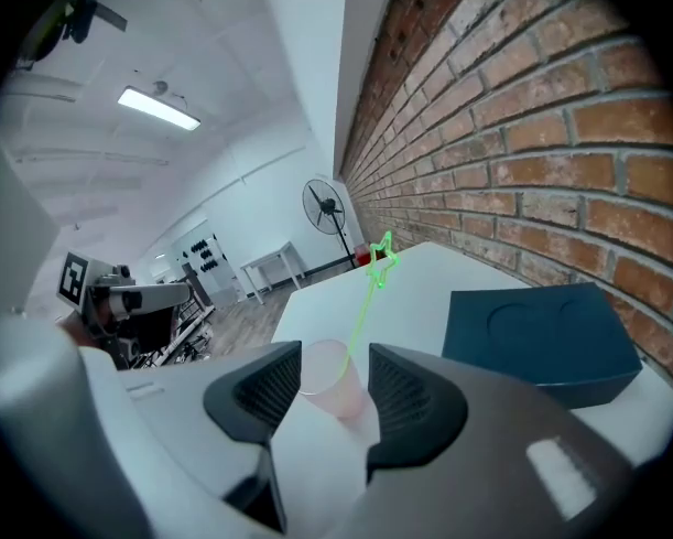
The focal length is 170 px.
- Give me the range from the camera to the spot at (455,147). [m] Round it.
- Around 0.3 m.
- Distance from the spot at (455,147) to the spot at (318,165)? [m] Round it.
- Around 2.6 m.
- How much greater is the camera distance to the spot at (337,207) than to the spot at (455,200)? [m] Round it.
- Around 1.8 m.
- How far does the camera sit from the spot at (281,302)? [m] Round it.
- Around 2.5 m.
- Need depth of the spot at (353,281) from the camera. [m] Round it.
- Around 0.6 m.
- Q: distance between the spot at (281,302) and the spot at (455,200)? [m] Round it.
- Around 2.6 m.
